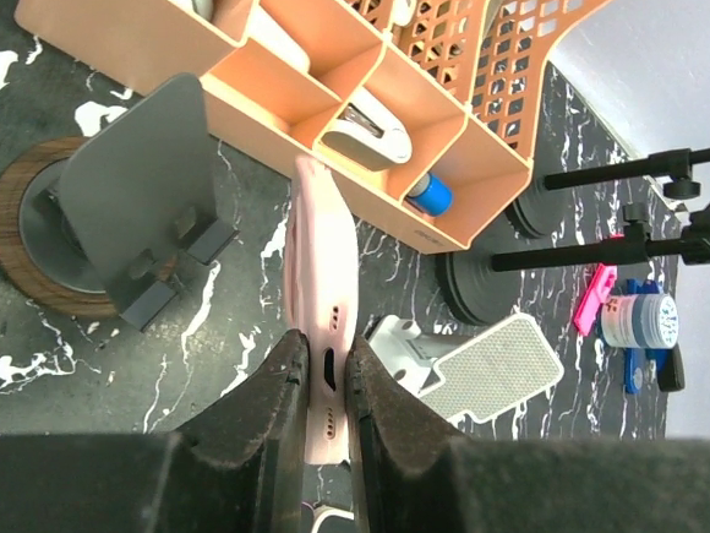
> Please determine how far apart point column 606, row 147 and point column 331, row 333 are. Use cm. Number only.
70.0
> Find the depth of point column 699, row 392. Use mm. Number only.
800
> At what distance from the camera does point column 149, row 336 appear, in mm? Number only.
290
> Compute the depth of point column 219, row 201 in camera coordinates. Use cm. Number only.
32.6
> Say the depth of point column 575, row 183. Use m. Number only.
0.533
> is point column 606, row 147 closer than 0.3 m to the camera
No.
